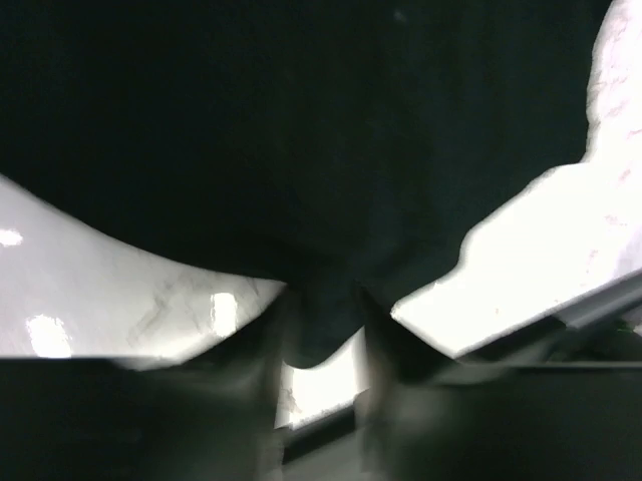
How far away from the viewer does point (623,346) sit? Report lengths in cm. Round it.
38
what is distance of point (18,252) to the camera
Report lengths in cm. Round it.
10
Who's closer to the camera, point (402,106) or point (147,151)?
point (147,151)
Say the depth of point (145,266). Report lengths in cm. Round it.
12
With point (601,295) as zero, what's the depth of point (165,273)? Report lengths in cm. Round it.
-24
